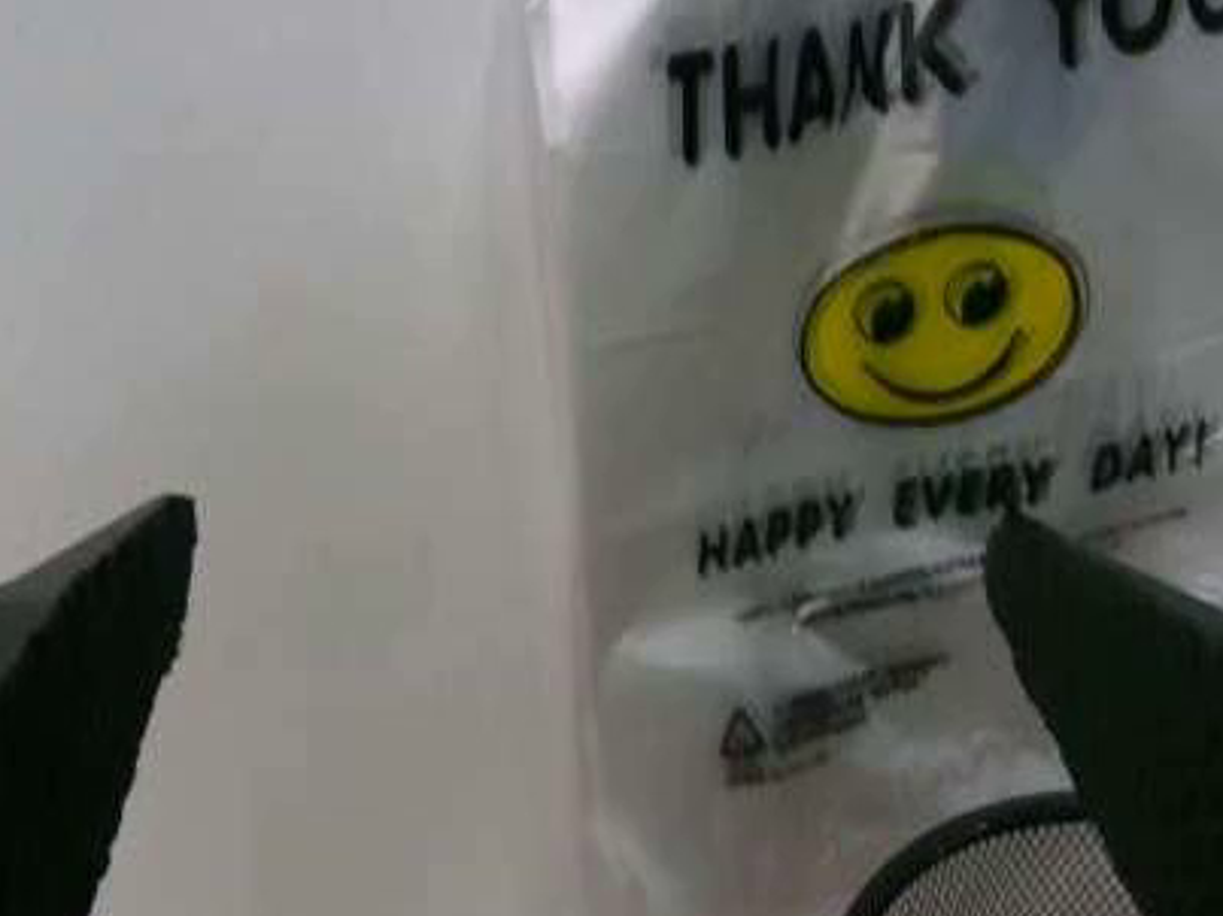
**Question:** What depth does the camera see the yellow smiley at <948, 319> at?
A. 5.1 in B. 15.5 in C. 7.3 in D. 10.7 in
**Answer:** B. 15.5 in

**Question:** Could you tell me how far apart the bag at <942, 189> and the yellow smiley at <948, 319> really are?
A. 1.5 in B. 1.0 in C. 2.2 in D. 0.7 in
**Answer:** A. 1.5 in

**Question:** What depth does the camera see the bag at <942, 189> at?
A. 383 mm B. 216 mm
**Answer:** A. 383 mm

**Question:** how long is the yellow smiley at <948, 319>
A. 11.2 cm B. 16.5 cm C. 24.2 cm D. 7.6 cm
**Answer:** A. 11.2 cm

